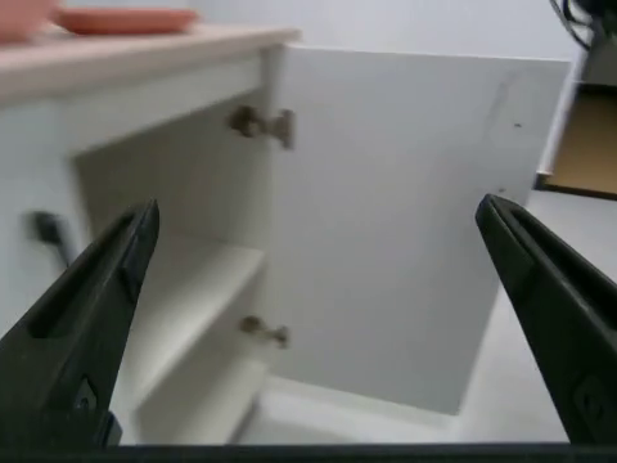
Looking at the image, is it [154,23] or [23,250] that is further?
[154,23]

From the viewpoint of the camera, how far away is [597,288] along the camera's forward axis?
0.092 m

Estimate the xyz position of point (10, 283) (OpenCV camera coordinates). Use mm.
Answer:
(-219, 38, 298)

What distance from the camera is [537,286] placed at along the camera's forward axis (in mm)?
102

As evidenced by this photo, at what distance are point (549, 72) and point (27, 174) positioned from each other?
0.538m

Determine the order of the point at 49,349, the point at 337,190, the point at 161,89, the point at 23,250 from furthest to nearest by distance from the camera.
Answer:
the point at 337,190, the point at 161,89, the point at 23,250, the point at 49,349

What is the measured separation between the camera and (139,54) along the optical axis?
1.115 feet

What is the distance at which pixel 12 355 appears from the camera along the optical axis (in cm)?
7.4

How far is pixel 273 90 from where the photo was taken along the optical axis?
1.982ft

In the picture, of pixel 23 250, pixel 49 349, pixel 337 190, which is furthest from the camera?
pixel 337 190

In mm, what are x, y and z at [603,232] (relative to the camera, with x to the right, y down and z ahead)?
(1122, 3, 1631)

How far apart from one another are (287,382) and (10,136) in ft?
2.335

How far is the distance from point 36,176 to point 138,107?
122 mm

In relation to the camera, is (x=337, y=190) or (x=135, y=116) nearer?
(x=135, y=116)

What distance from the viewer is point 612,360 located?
0.257 ft

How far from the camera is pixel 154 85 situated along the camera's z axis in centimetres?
39.9

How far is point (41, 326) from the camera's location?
0.270 feet

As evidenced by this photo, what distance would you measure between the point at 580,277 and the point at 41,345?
0.114 m

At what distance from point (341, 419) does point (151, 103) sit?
0.709 metres

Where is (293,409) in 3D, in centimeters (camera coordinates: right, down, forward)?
(-3.1, 36.6, 85.7)

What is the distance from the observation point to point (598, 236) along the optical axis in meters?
1.594

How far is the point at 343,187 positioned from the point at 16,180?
0.433m

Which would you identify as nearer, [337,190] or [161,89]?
[161,89]
